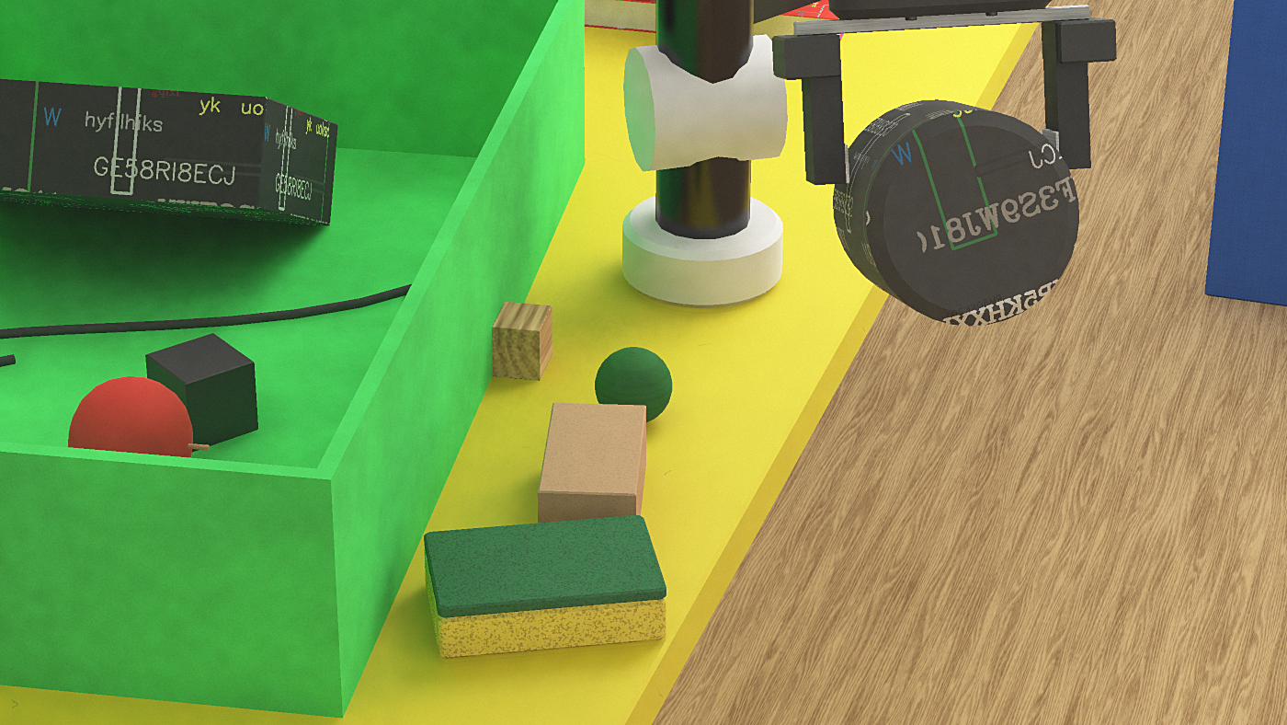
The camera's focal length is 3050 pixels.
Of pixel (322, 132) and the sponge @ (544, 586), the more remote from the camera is pixel (322, 132).
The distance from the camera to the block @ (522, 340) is 5.2 ft.
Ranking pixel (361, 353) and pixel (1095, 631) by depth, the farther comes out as pixel (1095, 631).
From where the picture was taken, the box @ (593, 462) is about 4.8 ft away.
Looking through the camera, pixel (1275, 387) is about 11.3 ft away.
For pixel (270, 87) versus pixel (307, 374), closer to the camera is pixel (307, 374).
